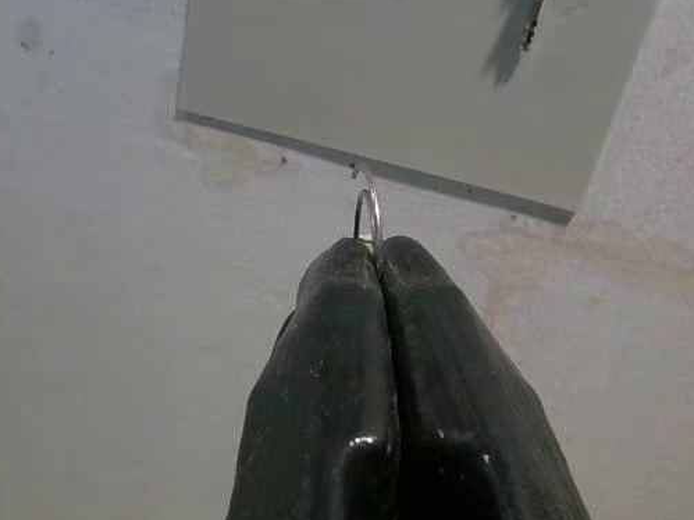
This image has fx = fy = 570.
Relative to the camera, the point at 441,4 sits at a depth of 0.346m.
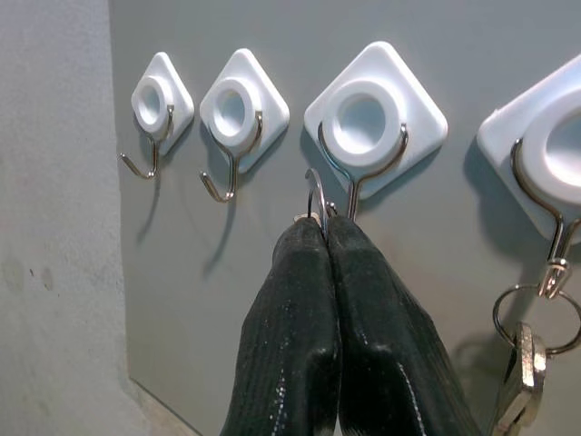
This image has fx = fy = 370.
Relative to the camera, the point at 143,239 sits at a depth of 0.227m.
